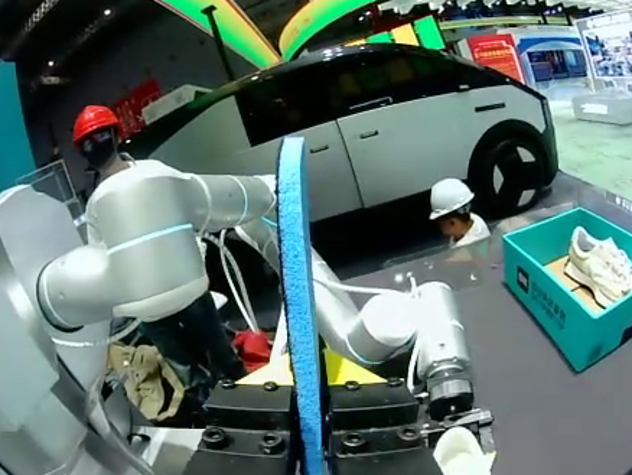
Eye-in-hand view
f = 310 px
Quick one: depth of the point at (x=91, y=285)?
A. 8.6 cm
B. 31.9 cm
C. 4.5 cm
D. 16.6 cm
B
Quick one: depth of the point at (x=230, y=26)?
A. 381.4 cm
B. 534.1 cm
B
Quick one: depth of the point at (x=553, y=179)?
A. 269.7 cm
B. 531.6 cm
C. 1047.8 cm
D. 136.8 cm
A
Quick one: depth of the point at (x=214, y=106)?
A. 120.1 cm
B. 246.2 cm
B
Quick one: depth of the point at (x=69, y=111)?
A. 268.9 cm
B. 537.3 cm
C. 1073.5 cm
B
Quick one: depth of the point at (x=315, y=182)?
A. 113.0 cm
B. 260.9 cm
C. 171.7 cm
B
